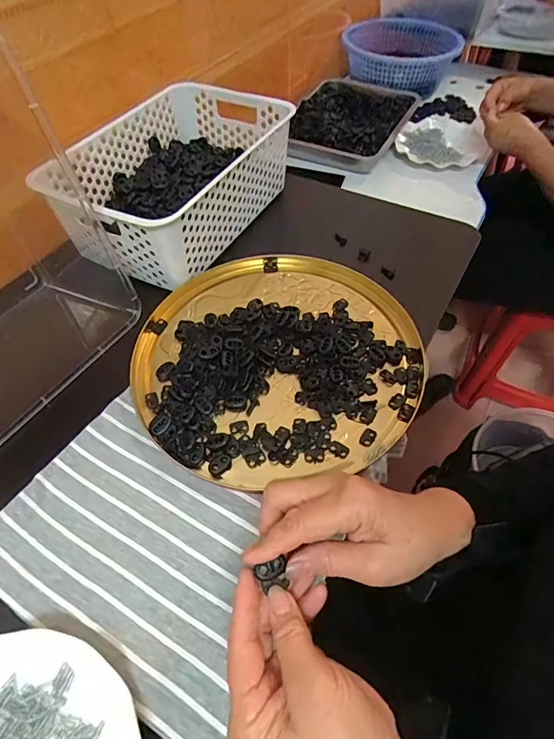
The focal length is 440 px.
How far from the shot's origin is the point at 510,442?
81.8cm

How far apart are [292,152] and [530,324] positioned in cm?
67.8

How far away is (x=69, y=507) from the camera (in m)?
0.380

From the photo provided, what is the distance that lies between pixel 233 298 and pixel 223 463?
210 mm

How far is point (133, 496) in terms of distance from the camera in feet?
1.255

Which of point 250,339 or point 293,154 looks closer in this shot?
point 250,339

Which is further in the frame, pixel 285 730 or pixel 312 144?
pixel 312 144

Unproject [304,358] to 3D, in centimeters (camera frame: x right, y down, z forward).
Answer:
(2.9, -1.2, 46.0)

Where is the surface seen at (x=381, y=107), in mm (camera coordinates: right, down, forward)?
(244, -614, 1024)

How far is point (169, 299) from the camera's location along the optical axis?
51.9 cm

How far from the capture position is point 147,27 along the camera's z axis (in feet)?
1.898

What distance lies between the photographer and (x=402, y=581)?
0.907 feet

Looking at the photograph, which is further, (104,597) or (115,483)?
(115,483)

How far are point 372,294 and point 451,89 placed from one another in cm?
93.9

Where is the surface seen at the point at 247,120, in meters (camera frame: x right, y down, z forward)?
(-0.044, -0.365, 0.641)

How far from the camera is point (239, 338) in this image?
465mm

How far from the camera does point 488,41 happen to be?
1.218 metres

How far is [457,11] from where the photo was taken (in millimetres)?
1330

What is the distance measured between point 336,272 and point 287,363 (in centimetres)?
15.0

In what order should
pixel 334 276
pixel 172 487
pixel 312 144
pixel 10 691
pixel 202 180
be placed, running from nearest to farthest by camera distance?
pixel 10 691, pixel 172 487, pixel 334 276, pixel 202 180, pixel 312 144

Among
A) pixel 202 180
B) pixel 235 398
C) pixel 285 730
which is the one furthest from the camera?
pixel 202 180

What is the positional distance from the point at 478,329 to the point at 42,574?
4.527ft

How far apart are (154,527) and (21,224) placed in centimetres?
41.4
